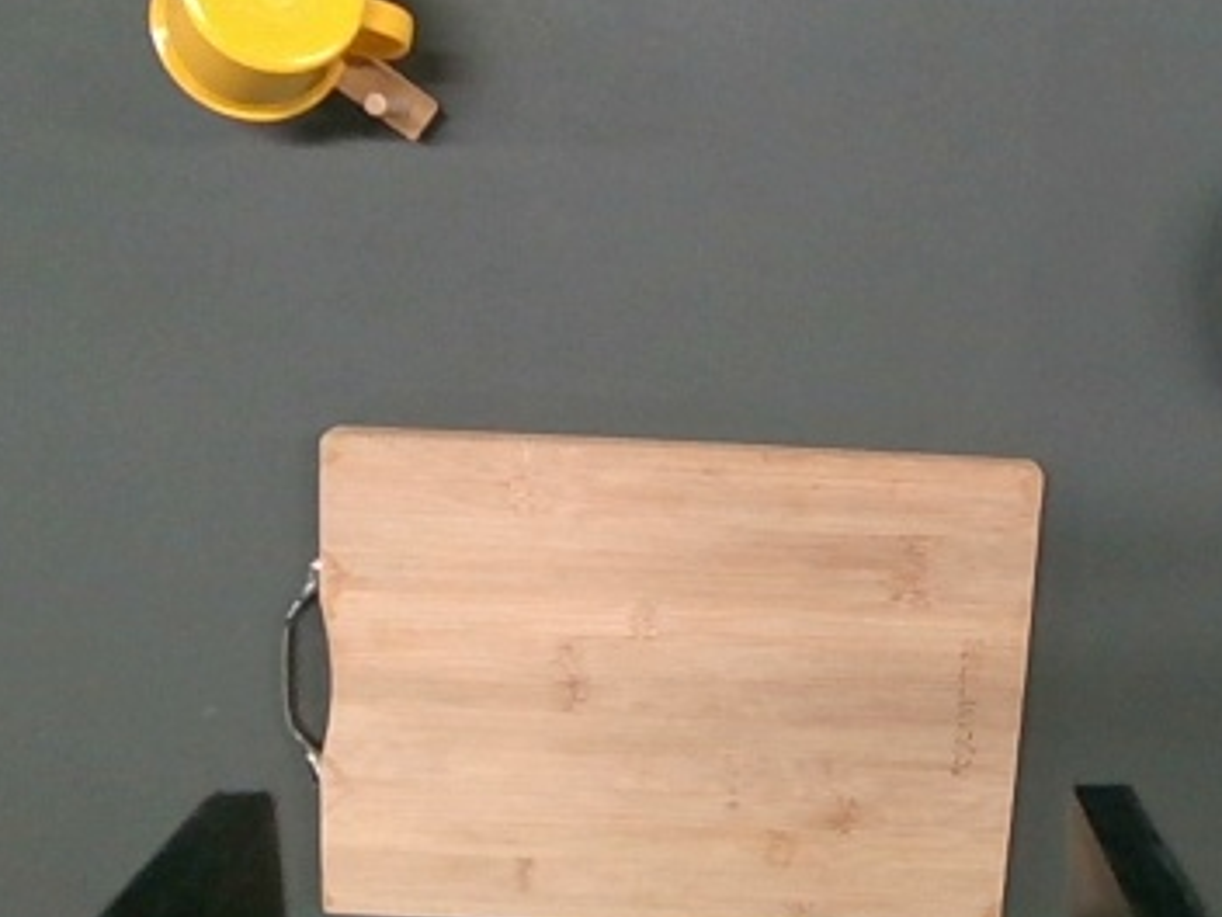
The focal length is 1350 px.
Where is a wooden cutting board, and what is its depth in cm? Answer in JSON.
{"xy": [657, 682], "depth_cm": 63.3}
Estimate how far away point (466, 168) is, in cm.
60.4
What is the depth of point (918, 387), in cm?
62.6
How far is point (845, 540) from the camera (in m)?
0.622
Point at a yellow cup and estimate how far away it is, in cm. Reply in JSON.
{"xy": [262, 5], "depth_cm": 48.7}
